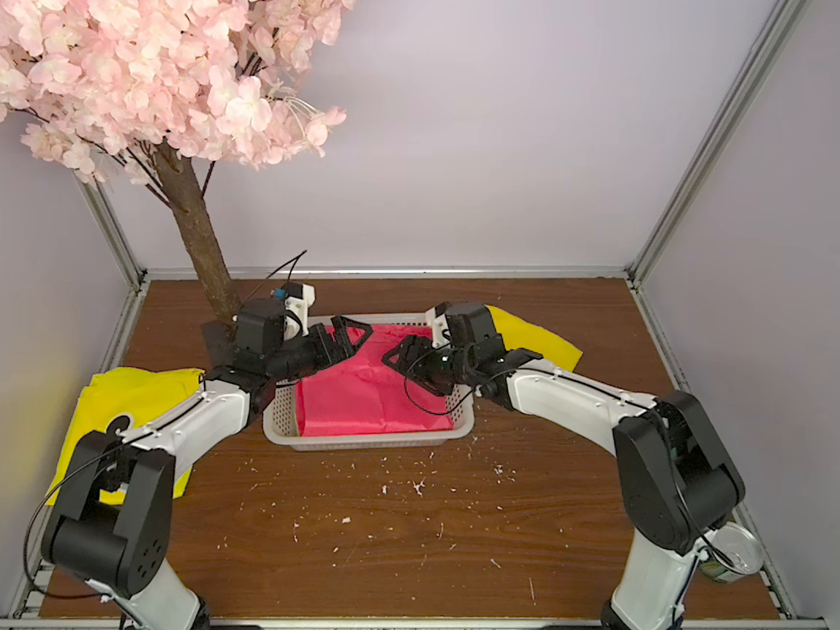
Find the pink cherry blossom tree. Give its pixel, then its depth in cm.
(187, 43), 51.3 cm
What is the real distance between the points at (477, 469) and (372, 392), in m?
0.23
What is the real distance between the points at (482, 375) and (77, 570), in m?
0.51
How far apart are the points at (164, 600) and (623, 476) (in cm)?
50.4
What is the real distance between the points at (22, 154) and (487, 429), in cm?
87.0
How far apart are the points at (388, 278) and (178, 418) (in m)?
0.74
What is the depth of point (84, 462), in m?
0.48
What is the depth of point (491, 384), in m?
0.70
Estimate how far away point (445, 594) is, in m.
0.80
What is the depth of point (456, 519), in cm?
87.9
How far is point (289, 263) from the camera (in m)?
0.71
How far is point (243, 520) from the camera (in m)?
0.88
